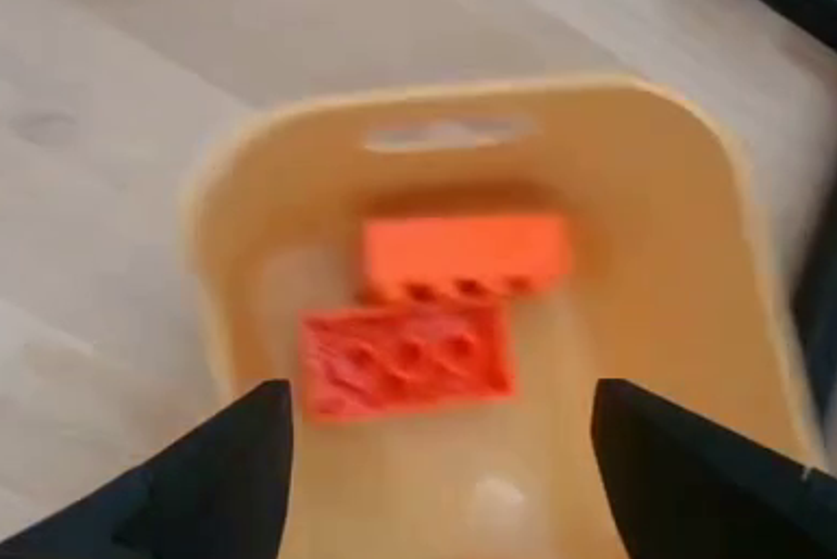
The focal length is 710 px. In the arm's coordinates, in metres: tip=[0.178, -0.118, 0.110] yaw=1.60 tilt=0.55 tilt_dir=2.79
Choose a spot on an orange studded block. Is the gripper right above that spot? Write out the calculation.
Orange studded block: pixel (398, 359)
Going straight down, the gripper lands at: (341, 399)
Gap right in the picture ≈ 0.017 m
Gap up in the picture ≈ 0.011 m
Picture right, in the arm's axes = (cos(yaw), sin(yaw)) = (cos(1.60), sin(1.60)) = (-0.029, 1.000)
Picture up, in the arm's axes = (-sin(yaw), cos(yaw)) = (-1.000, -0.029)
Move = gap right × picture right + gap up × picture up = 0.017 × (-0.029, 1.000) + 0.011 × (-1.000, -0.029) = (-0.011, 0.017) m
New position = tip + move = (0.178, -0.118) + (-0.011, 0.017) = (0.167, -0.101) m
Length of the move = √((-0.011)² + 0.017²) = 0.02025 m
Lined up (within 0.02 m)? 0.02025 ≥ 0.02, so no
